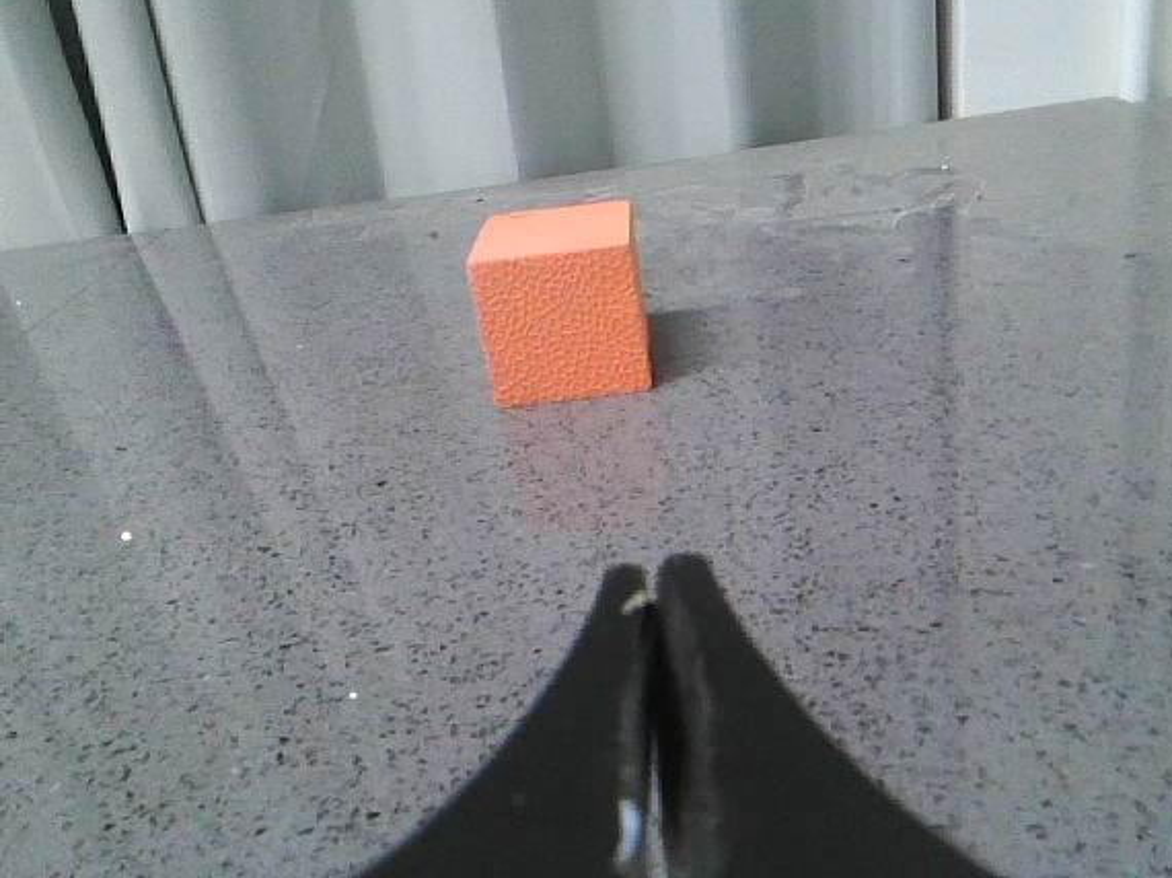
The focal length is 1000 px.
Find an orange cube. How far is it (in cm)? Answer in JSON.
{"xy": [556, 272], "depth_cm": 35.2}
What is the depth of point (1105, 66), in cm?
67.8
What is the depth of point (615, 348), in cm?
36.3
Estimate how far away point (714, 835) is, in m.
0.07
